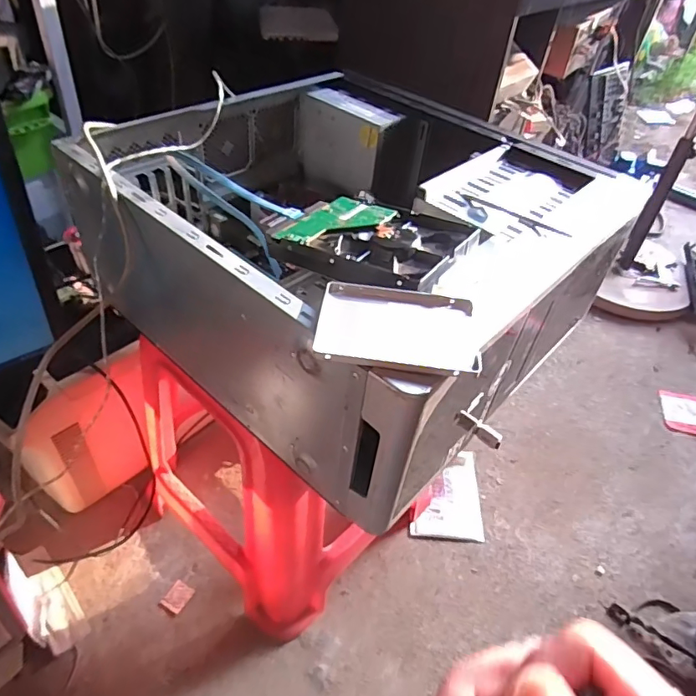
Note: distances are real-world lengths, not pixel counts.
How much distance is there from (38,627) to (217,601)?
0.253m

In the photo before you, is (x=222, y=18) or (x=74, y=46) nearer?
(x=74, y=46)

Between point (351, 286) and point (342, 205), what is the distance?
0.142 meters

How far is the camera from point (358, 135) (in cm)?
64.9

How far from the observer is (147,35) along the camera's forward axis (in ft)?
4.350

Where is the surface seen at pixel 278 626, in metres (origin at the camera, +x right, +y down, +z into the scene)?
(-0.105, 0.419, 0.772)

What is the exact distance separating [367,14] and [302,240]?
3.223 ft

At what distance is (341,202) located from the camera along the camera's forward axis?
473 millimetres

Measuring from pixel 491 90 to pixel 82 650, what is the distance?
1250mm

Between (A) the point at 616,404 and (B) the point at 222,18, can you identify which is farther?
(B) the point at 222,18

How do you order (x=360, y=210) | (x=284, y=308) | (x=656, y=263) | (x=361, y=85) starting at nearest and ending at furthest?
(x=284, y=308) < (x=360, y=210) < (x=361, y=85) < (x=656, y=263)

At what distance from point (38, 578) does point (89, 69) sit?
1017mm

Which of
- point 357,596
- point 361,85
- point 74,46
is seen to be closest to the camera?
point 361,85

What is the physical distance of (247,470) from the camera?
59.5 cm

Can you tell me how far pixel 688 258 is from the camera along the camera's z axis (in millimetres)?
1597

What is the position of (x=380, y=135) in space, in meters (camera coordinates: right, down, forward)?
(0.040, -0.262, 0.633)

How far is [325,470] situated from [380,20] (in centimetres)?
109.8

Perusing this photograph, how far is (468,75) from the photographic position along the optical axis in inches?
43.24

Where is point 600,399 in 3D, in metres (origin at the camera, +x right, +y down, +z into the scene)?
(0.589, 0.120, 1.197)

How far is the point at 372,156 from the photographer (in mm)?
649

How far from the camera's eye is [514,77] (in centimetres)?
119.7

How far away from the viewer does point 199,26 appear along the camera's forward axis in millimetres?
1657

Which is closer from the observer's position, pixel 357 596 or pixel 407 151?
pixel 407 151
